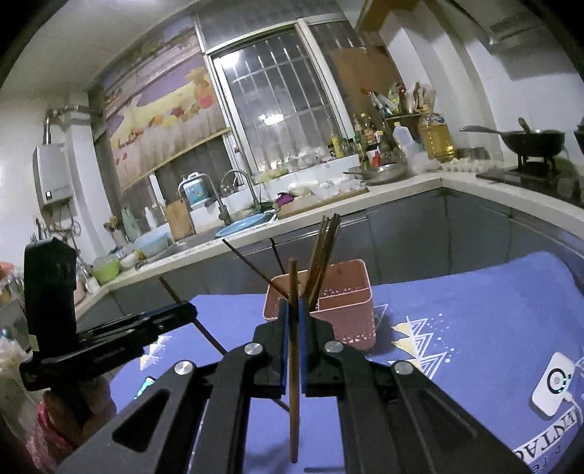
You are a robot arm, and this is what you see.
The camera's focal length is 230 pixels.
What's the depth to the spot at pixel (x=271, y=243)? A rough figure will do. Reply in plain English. Measured from the camera, the spot at pixel (x=271, y=243) is 0.87 m away.
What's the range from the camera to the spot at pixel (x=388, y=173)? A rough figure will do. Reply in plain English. The range from the camera to the spot at pixel (x=388, y=173) is 0.92 m.
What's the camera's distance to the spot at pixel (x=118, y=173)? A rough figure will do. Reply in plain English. The spot at pixel (x=118, y=173) appears at a camera distance of 1.33 m.
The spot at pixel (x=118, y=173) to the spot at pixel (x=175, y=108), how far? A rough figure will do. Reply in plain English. The real-world distance between the spot at pixel (x=118, y=173) and the spot at pixel (x=175, y=108) is approximately 0.71 m.
